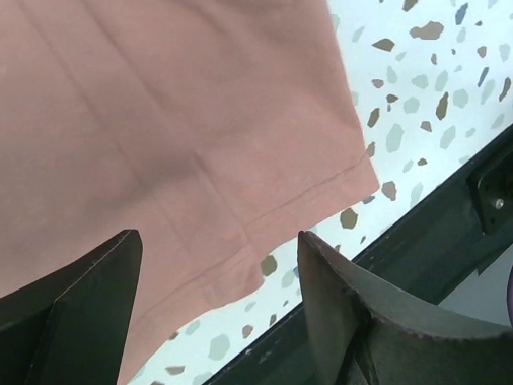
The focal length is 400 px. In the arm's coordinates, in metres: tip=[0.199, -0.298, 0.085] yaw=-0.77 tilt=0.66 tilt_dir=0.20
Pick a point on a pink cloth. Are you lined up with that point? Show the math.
Pink cloth: at (115, 77)
Going straight down, the gripper lands at: (164, 176)
Gap right in the image ≈ -0.023 m
Gap up in the image ≈ 0.053 m
Image right, in the arm's axes = (cos(yaw), sin(yaw)) = (cos(-0.77), sin(-0.77)) = (0.718, -0.696)
Image up, in the arm's axes = (-sin(yaw), cos(yaw)) = (0.696, 0.718)
Move = gap right × image right + gap up × image up = -0.023 × (0.718, -0.696) + 0.053 × (0.696, 0.718) = (0.020, 0.054) m
Goal = tip + move = (0.199, -0.298) + (0.020, 0.054) = (0.219, -0.244) m
Length of the move = √(0.020² + 0.054²) = 0.058 m
Lined up (within 0.02 m)? 0.058 ≥ 0.02, so no
